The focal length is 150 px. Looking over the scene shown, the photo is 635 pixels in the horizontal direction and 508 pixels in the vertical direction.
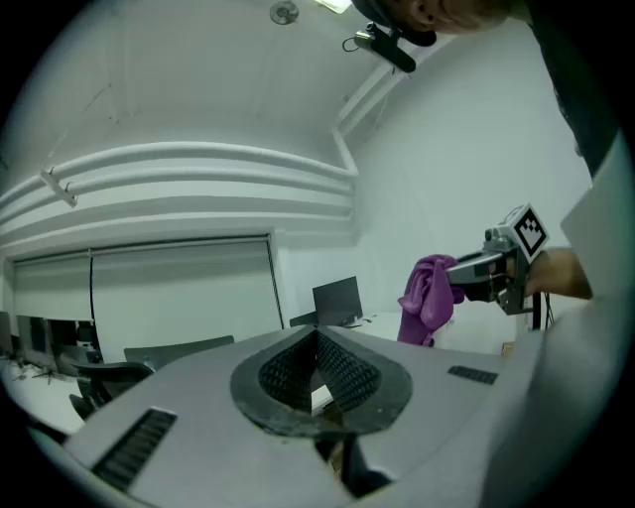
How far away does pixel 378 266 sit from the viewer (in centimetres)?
167.5

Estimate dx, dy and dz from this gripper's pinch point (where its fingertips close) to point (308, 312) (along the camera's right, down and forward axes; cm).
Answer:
(-8.4, 48.1, 117.7)

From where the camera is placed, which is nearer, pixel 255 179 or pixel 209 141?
pixel 255 179

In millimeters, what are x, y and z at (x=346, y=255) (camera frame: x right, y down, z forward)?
(352, 33, 1719)

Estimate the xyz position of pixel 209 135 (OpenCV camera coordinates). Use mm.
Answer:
(-1149, -1267, 1156)

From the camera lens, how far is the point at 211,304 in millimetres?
1053

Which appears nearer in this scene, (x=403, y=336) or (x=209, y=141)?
(x=403, y=336)

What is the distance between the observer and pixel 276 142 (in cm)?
157.9

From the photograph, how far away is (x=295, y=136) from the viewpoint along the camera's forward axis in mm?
1762

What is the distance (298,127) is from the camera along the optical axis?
172.3 centimetres

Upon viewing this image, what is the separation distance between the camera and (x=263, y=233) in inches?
54.79

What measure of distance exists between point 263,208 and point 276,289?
0.763m

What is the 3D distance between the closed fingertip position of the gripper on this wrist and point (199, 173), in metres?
1.111

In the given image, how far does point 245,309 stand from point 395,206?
1.792 m

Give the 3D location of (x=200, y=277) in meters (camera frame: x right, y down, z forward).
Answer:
(-0.966, 0.207, 1.061)

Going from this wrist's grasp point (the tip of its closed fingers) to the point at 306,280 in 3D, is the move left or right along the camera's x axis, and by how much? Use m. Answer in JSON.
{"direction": "left", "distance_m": 0.104}

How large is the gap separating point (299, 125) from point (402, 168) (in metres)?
1.484

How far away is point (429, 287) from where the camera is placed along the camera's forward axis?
0.205 m

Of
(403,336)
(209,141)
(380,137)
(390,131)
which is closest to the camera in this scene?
(403,336)

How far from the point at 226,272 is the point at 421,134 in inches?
90.77

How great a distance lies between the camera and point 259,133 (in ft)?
4.905

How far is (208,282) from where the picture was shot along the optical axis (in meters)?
1.086

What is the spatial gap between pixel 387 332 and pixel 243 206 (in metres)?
1.575

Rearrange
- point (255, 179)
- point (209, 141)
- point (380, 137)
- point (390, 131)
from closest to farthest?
1. point (255, 179)
2. point (209, 141)
3. point (390, 131)
4. point (380, 137)

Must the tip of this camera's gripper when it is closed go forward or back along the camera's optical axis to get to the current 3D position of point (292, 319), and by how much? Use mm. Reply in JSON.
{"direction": "forward", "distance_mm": 991}

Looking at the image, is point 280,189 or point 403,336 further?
point 280,189

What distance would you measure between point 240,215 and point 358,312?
4.692 feet
